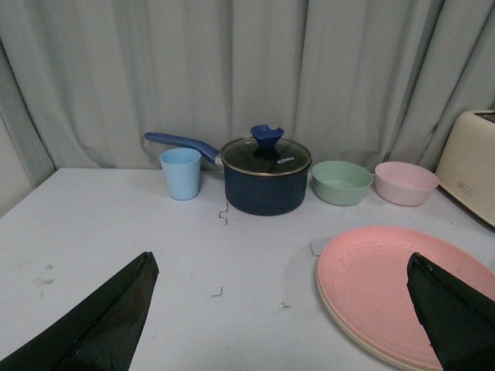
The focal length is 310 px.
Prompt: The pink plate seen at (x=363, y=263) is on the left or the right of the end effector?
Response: right

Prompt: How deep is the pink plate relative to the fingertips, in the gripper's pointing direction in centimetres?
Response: 25.5

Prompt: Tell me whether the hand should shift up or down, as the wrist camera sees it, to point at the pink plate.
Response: down

